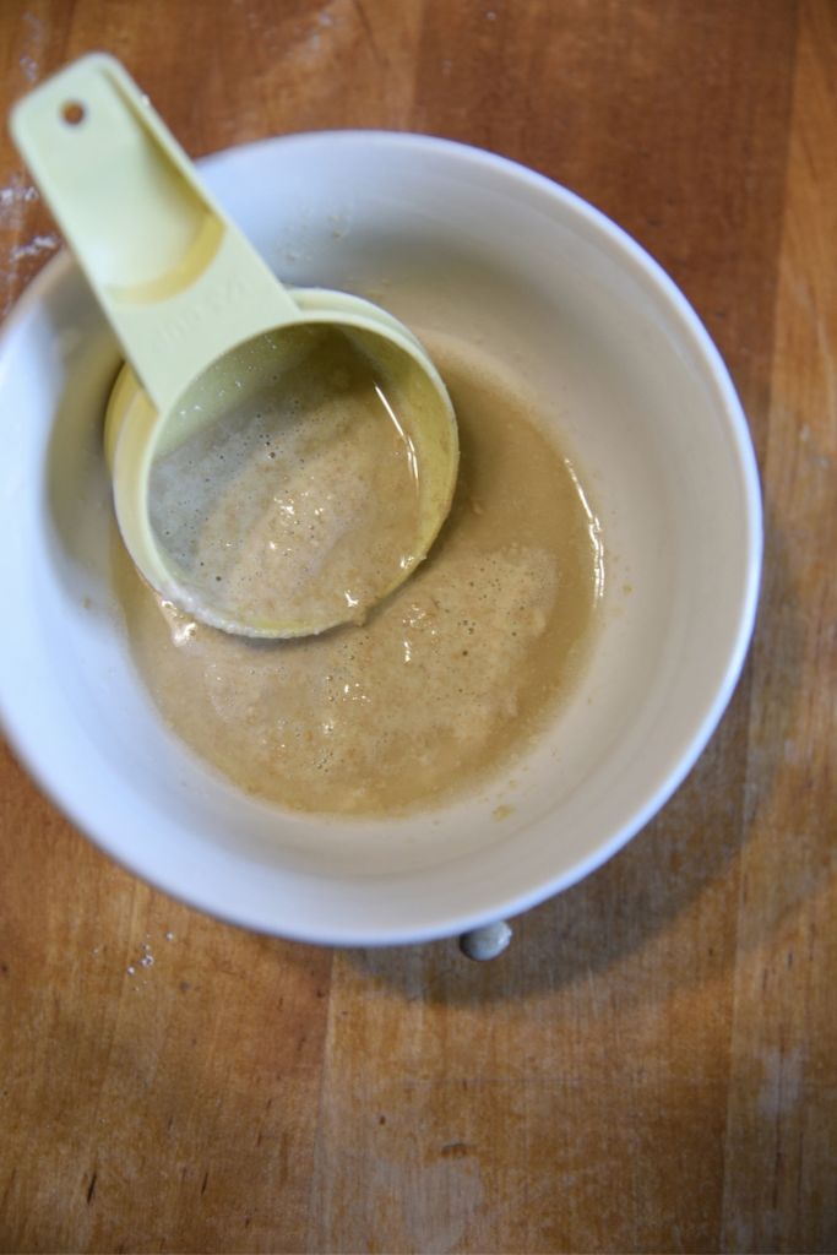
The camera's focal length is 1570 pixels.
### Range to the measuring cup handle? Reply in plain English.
Approximately 30.5 centimetres.

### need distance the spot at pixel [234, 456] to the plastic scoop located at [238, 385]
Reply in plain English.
I get 1.6 centimetres.

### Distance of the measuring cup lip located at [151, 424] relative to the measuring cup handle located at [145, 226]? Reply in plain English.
Straight line: 3.9 centimetres.

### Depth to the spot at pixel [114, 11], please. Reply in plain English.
About 36.3 centimetres from the camera.

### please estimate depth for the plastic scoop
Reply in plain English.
It's 35.5 centimetres away.

